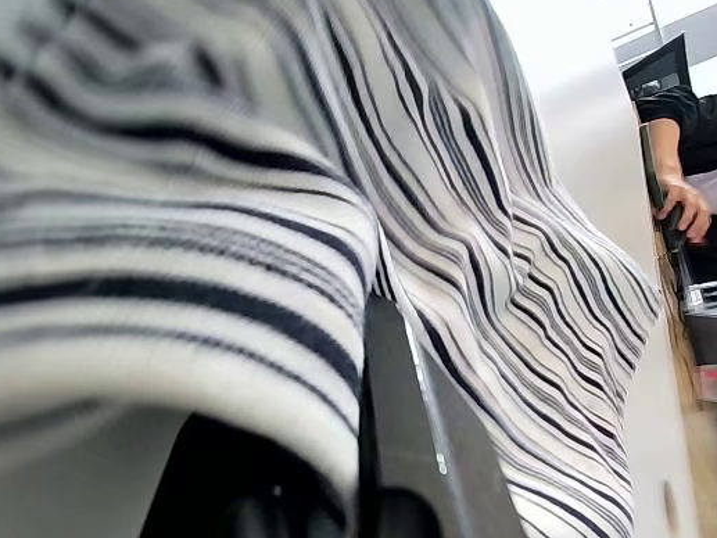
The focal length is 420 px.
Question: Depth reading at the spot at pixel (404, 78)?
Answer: That's 0.125 m.

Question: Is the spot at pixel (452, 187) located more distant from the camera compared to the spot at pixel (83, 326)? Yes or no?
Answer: yes

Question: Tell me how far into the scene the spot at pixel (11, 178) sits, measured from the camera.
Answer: Maybe 0.066 m.

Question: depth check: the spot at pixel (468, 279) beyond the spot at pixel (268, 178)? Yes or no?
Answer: yes

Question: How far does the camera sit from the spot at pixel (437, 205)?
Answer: The depth is 0.131 m.

